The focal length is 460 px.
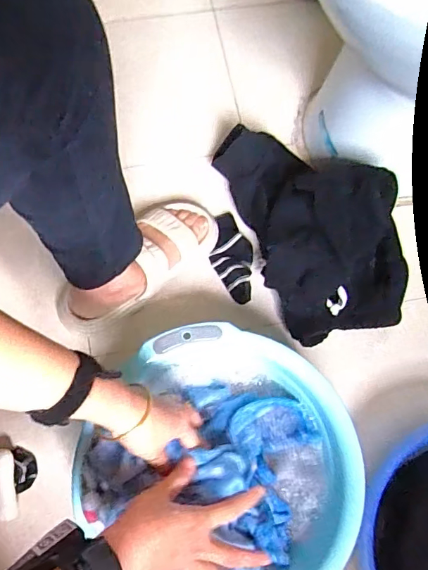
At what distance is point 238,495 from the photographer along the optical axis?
0.463 m

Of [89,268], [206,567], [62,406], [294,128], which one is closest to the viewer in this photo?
[62,406]

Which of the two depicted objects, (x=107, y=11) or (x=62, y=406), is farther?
(x=107, y=11)

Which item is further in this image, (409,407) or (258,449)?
(409,407)

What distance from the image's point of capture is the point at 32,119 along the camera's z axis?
0.900 ft

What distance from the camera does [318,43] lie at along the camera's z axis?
77.8 cm

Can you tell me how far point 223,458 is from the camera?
483 mm

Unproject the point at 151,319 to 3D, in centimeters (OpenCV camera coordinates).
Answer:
(-9.1, 5.0, 66.5)

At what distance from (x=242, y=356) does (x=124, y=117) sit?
0.435 m

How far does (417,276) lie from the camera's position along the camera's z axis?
685 millimetres

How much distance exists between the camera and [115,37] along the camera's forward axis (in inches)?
31.55

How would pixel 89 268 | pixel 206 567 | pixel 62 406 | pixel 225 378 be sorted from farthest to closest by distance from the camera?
1. pixel 225 378
2. pixel 89 268
3. pixel 206 567
4. pixel 62 406

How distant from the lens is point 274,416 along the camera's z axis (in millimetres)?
572

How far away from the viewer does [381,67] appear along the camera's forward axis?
0.495 meters

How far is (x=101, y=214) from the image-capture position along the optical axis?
0.413 metres

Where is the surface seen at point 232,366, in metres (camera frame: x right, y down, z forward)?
(0.024, 0.103, 0.578)

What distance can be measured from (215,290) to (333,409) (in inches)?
9.37

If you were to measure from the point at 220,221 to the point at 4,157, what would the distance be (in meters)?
0.442

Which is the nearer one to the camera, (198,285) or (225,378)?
(225,378)

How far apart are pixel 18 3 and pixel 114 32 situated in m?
0.620

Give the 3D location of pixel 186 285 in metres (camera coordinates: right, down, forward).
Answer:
(-0.041, 0.001, 0.666)

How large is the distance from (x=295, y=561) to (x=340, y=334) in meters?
0.293

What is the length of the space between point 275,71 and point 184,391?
0.541 m
